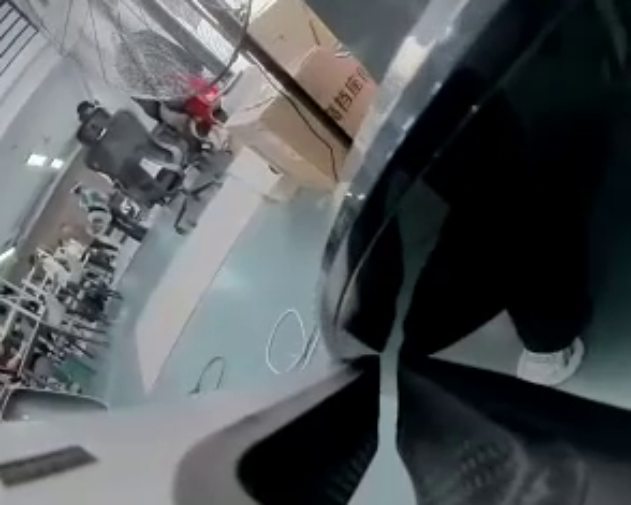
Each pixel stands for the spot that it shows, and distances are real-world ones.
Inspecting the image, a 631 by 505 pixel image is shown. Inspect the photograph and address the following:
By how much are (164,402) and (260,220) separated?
110.4cm

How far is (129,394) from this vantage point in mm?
2156

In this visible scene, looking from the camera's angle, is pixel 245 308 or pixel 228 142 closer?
pixel 245 308

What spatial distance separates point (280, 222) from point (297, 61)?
2.507 feet

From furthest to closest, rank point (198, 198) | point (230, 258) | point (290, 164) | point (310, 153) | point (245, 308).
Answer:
point (198, 198)
point (230, 258)
point (245, 308)
point (290, 164)
point (310, 153)

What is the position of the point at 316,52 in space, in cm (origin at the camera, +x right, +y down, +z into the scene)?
(-2.3, -71.0, 103.8)

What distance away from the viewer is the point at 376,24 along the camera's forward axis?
0.22 metres

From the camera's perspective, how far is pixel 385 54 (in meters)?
0.25

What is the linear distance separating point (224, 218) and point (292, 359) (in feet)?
4.58

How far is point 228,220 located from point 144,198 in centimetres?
89.4

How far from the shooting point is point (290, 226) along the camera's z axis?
1502mm

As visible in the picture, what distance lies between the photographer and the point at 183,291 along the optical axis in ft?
7.18

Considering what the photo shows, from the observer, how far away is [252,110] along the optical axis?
1.16 m

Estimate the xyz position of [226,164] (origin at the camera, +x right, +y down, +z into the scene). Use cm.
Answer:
(-82.8, -77.5, 291.1)

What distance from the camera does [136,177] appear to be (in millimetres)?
2387

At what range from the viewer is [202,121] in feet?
8.83

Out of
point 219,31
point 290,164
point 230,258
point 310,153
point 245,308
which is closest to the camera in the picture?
point 219,31

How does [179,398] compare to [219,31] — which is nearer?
[219,31]

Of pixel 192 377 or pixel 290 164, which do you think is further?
pixel 192 377

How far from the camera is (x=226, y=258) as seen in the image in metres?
1.88

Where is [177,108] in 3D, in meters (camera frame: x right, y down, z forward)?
(-1.210, -1.156, 2.555)

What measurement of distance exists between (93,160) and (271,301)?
1877 mm

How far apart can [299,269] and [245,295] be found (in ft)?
1.20
